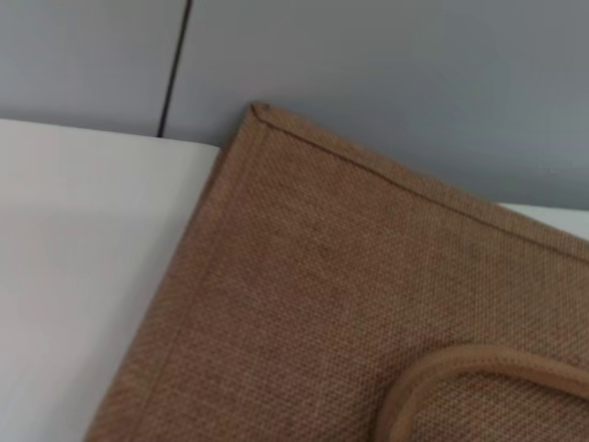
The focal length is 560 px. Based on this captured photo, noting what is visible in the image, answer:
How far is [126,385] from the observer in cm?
22.2

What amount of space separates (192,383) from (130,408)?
0.026 meters

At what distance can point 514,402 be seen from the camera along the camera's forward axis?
0.265 meters

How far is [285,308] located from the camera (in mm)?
259

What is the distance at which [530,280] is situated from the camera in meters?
0.307

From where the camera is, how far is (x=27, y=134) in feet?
0.956

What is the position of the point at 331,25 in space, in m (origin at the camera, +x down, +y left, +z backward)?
(-0.099, -0.022, -0.282)

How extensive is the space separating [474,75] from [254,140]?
12.5 cm

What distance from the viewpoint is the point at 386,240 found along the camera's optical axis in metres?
0.295

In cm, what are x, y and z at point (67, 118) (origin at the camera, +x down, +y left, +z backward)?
(-5.8, 12.2, -31.2)

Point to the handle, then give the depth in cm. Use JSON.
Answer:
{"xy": [479, 370], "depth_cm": 26.5}

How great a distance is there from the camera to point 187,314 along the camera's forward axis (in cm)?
24.4

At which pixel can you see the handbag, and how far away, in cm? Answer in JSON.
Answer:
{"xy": [350, 285], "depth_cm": 27.4}

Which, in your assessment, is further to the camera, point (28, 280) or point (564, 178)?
point (564, 178)

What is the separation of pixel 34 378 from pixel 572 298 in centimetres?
27.0

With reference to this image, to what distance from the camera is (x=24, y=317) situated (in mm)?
238

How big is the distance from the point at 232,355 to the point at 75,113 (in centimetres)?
16.5
